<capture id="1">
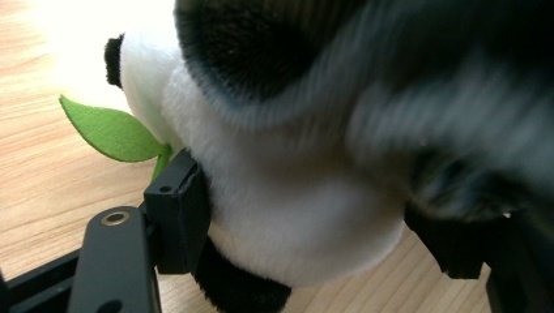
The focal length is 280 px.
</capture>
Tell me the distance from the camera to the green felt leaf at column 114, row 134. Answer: 0.106m
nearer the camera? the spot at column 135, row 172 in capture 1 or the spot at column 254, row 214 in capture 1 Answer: the spot at column 254, row 214 in capture 1
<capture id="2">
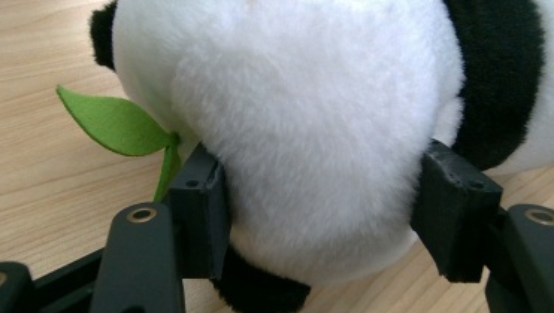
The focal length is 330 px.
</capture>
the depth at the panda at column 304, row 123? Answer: 0.079m
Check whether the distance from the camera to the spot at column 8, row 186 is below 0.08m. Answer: no
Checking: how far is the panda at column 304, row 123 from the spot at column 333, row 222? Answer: 0.027m
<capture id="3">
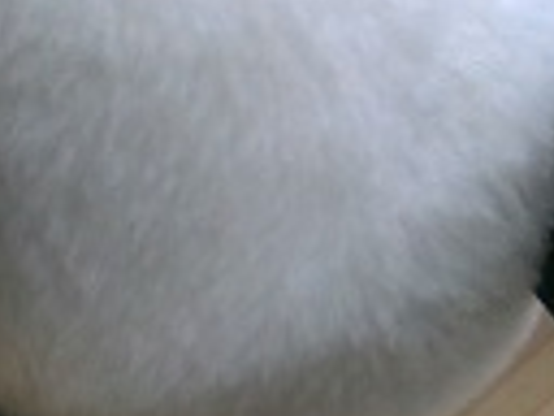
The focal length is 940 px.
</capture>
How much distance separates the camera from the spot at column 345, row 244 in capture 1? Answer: 0.090m
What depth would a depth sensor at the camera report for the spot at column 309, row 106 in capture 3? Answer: 0.075m
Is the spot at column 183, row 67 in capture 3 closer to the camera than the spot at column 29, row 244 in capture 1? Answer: yes
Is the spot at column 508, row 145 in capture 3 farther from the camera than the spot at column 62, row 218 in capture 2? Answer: no
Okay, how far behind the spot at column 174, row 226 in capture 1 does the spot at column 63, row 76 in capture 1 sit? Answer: 0.122m
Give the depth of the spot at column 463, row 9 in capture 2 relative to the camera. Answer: 0.103m
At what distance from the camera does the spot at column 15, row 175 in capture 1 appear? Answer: 0.143m
